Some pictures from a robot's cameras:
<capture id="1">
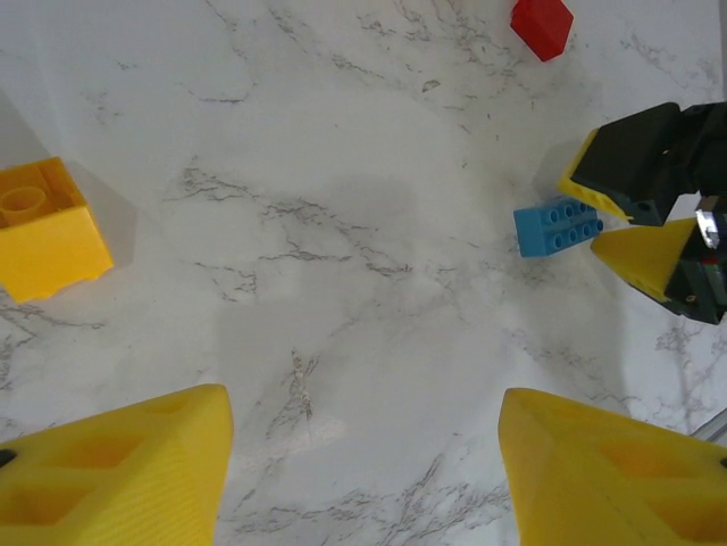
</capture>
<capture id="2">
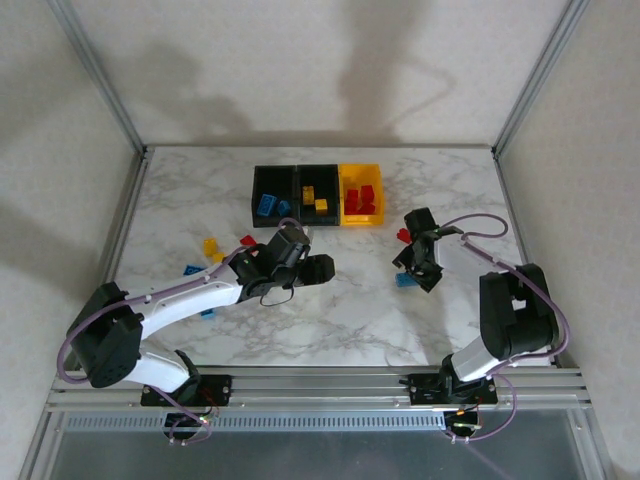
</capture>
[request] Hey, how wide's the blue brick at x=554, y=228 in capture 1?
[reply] About 1.2 in.
